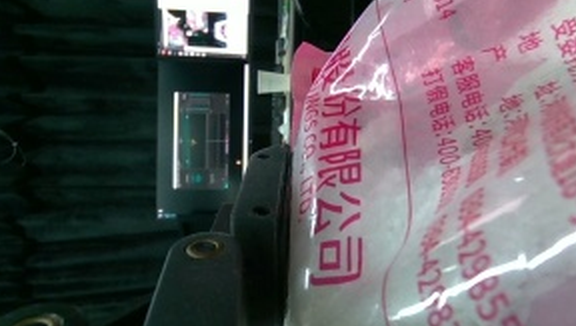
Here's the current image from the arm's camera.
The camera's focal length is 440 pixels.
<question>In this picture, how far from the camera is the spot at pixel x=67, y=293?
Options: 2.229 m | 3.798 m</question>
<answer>2.229 m</answer>
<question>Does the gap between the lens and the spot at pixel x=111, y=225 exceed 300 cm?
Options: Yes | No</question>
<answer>No</answer>
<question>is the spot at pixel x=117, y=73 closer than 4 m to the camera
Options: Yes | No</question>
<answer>Yes</answer>
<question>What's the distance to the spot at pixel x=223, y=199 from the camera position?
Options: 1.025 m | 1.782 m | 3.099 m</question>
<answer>1.782 m</answer>
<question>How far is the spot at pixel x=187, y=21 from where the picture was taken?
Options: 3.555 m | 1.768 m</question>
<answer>1.768 m</answer>
